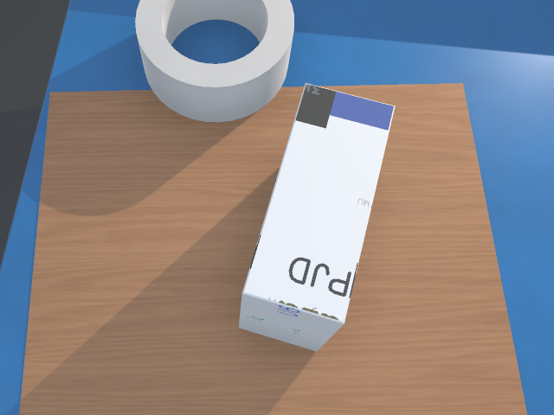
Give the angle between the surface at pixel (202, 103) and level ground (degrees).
90 deg
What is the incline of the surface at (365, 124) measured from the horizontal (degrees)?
0 deg
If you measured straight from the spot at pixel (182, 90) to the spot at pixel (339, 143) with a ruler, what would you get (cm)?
13.7 cm
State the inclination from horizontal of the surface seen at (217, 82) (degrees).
2 deg
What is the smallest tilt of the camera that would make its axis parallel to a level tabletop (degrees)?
68 deg
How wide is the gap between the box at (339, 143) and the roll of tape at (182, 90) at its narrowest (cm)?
4.6 cm
